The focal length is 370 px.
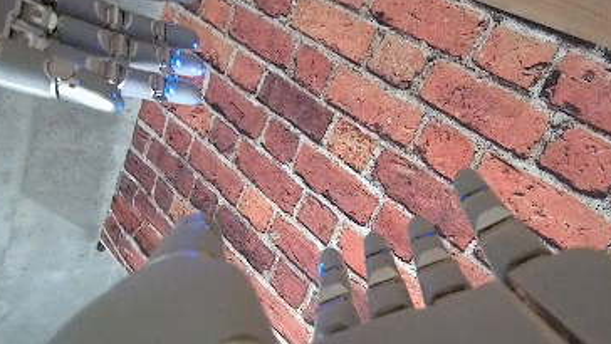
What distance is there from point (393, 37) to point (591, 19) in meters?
0.270

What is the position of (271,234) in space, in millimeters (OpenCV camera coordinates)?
(-67, 120, 764)

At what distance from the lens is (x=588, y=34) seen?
0.424m

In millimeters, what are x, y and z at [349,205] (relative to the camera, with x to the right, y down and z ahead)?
(80, 56, 642)

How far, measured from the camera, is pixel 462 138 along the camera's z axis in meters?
0.524

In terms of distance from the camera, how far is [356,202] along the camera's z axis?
634 millimetres

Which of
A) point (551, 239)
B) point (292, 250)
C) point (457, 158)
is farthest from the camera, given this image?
point (292, 250)

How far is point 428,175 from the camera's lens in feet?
1.811

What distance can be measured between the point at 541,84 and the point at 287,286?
52.7cm

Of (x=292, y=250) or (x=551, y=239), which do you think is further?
(x=292, y=250)

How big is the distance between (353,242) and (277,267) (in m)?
0.190

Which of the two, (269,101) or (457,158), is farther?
(269,101)

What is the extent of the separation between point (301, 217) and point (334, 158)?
4.95 inches

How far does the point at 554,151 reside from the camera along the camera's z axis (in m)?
0.446

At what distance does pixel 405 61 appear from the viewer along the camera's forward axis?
0.593 metres

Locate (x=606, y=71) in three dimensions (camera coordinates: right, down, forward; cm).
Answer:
(35.3, -10.8, 42.0)

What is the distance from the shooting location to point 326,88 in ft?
2.265

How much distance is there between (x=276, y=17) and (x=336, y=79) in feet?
0.645

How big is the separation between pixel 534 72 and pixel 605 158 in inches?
5.15

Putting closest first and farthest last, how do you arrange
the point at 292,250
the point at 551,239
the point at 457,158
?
the point at 551,239, the point at 457,158, the point at 292,250

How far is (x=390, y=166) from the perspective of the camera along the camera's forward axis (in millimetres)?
597

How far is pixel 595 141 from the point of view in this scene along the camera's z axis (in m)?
0.420
